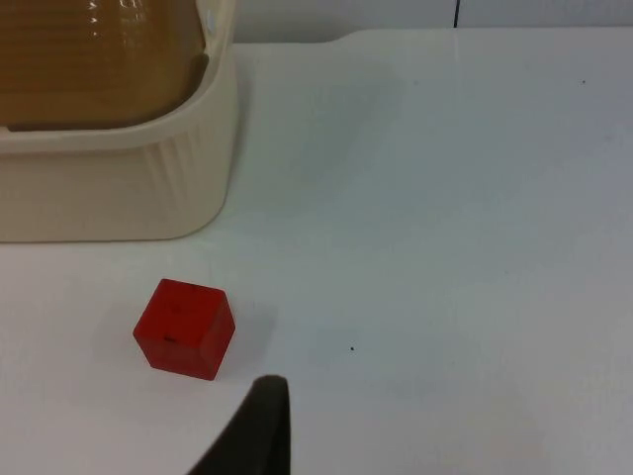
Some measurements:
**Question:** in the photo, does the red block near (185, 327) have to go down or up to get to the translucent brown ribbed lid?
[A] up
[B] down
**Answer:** [A]

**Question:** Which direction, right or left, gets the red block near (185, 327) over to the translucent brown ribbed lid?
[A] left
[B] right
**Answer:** [A]

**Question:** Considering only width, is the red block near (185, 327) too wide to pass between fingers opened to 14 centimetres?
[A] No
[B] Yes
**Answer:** [A]

